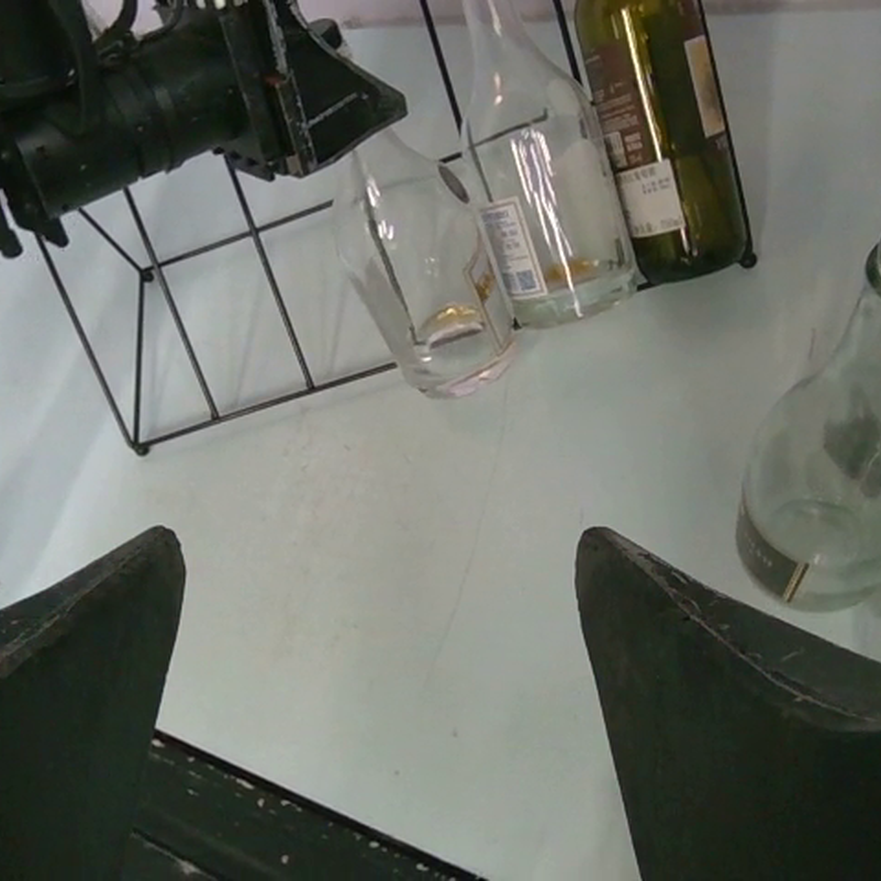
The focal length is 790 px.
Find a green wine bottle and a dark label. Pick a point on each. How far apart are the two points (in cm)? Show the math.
Green wine bottle: at (639, 35), depth: about 48.7 cm
Dark label: at (769, 564), depth: about 41.6 cm
Gap across the image: about 32.0 cm
Depth gap = 48.7 - 41.6 = 7.1 cm
Straight-line distance = sqrt(gap across the image^2 + depth gap^2) = sqrt(32.0^2 + 7.1^2) = 32.8 cm
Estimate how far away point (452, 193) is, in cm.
53.3
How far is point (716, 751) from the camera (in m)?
0.084
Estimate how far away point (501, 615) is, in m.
0.524
